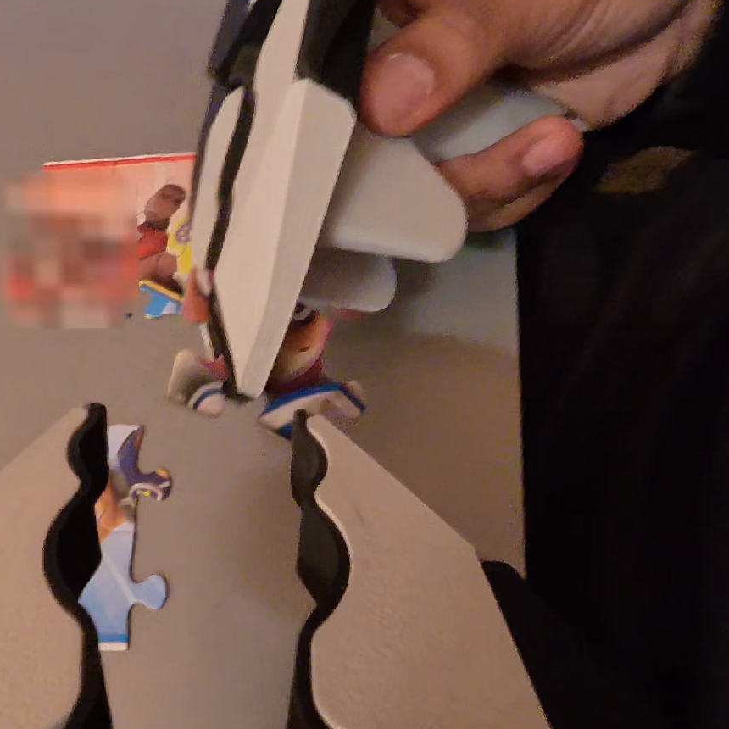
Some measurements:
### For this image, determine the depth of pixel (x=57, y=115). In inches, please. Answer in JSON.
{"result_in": 11.8}

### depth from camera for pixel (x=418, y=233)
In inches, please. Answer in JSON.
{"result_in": 7.1}

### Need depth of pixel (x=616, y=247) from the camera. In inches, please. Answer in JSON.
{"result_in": 14.0}

